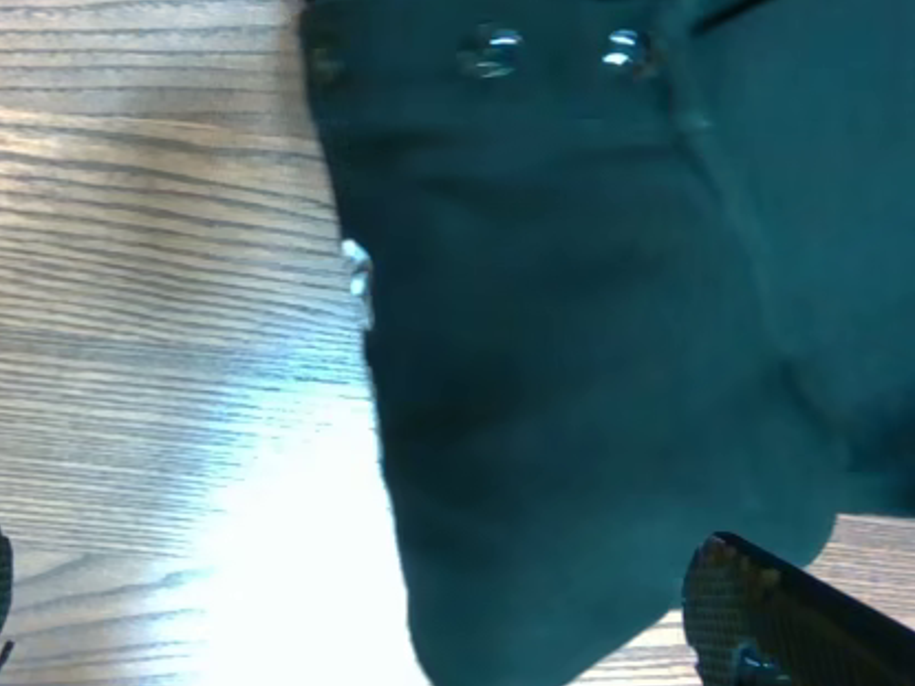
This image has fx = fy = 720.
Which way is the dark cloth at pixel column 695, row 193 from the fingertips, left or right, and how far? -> 10.6 cm right.
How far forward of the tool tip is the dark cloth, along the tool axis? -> Around 14.3 cm.
